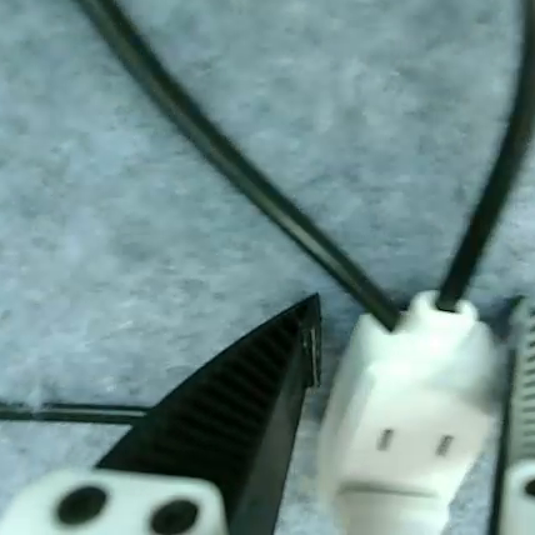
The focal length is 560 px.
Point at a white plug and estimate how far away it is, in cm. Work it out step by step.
Position in the image: (409, 416)
Opposite edges: (332, 396), (486, 439)
Span in pixels = sqrt((486 - 332)^2 + (439 - 396)^2) = 160 px
Physical span: about 3.5 cm
Depth = focal length * physical span / span in pixels = 560 * 3.5 / 160 = 12.2 cm
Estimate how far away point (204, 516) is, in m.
0.07
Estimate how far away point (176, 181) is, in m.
0.11
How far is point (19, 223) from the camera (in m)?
0.12
